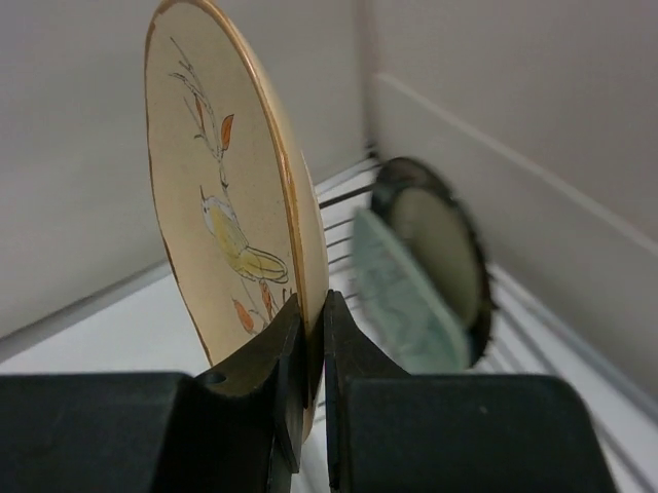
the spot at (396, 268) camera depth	40 cm
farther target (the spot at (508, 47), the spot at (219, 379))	The spot at (508, 47)
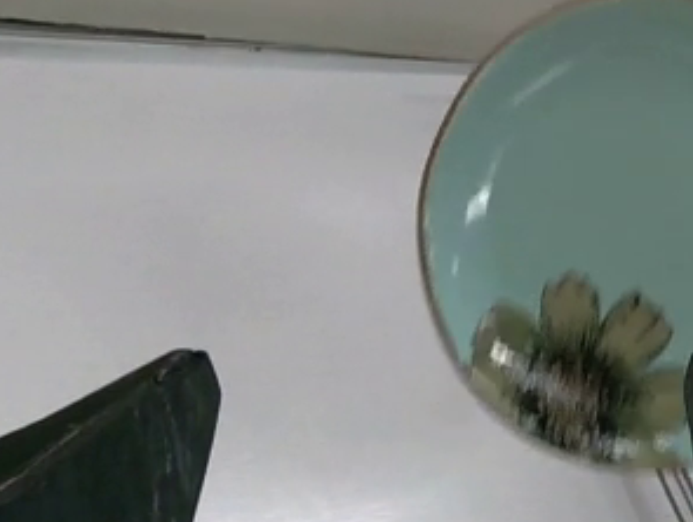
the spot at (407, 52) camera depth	86 cm
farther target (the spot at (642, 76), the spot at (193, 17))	The spot at (193, 17)
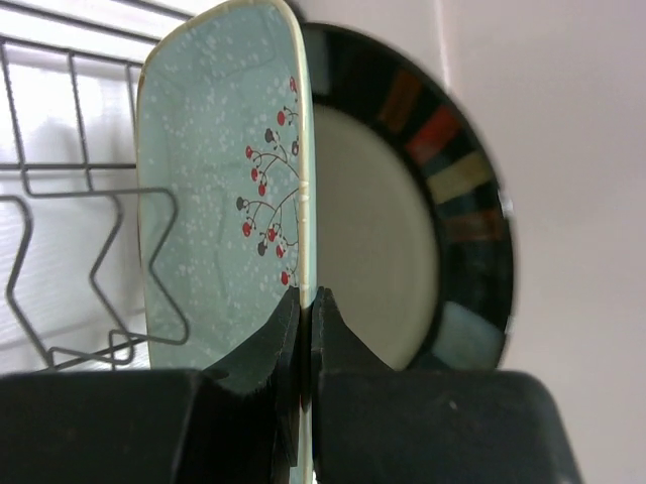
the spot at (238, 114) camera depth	18 cm
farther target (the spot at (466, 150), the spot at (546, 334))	The spot at (546, 334)
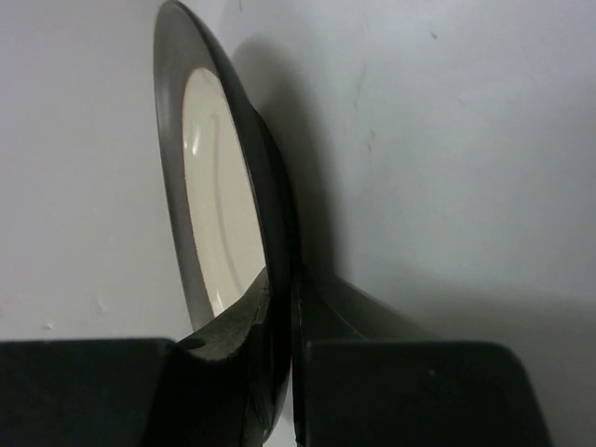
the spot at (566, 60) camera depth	5 cm
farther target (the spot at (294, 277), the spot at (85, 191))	The spot at (85, 191)
